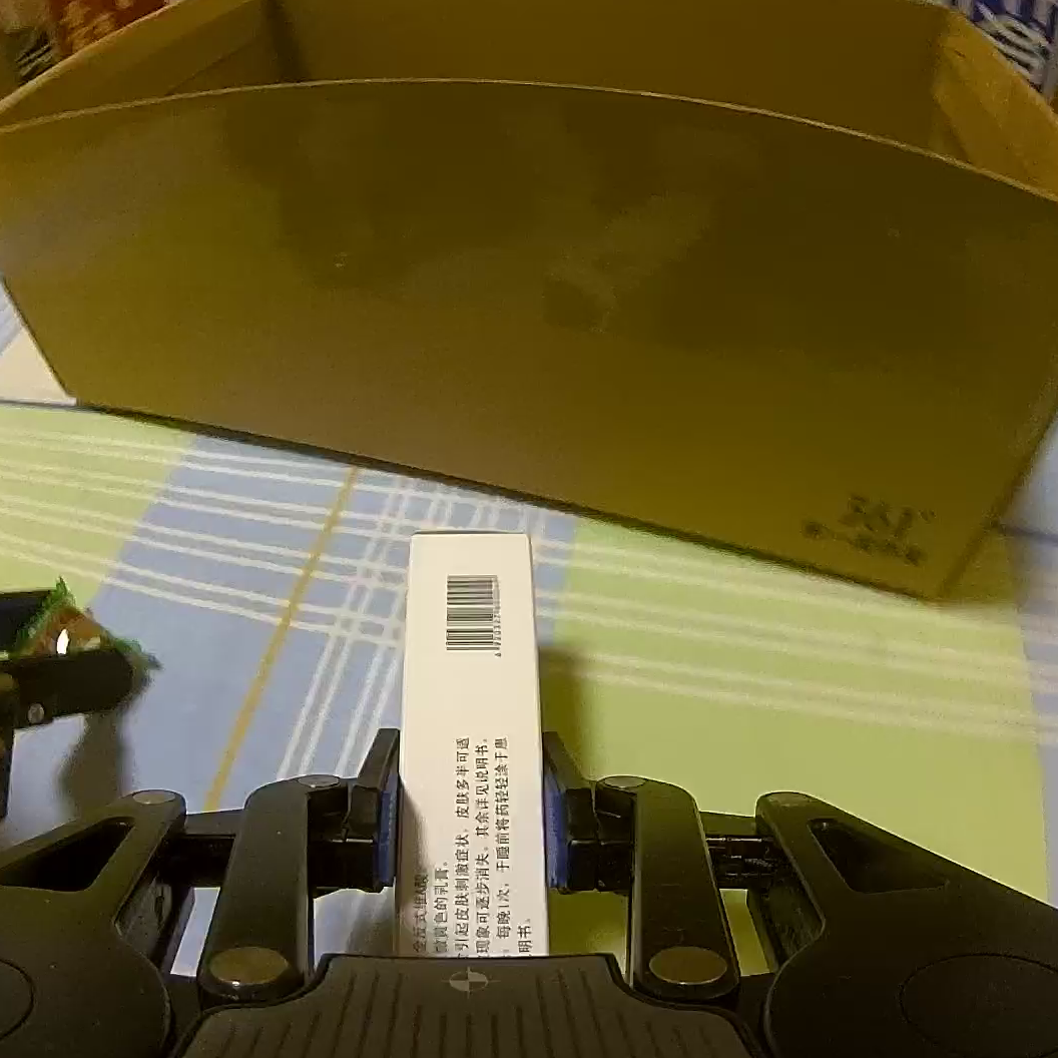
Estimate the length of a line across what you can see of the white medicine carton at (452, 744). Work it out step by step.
Real size ≈ 2.3 cm
Edge pixels: (401, 743), (542, 746)
Size in pixels = √((542 - 401)² + (746 - 743)²) = 141 px
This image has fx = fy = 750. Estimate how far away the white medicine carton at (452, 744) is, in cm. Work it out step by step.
Depth = focal length × real size / size in pixels = 750 × 2.3 / 141 = 12.2 cm
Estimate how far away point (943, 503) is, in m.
0.162
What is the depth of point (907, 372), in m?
0.137
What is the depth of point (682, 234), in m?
0.133
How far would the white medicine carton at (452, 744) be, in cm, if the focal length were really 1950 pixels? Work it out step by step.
Depth = focal length × real size / size in pixels = 1950 × 2.3 / 141 = 31.8 cm
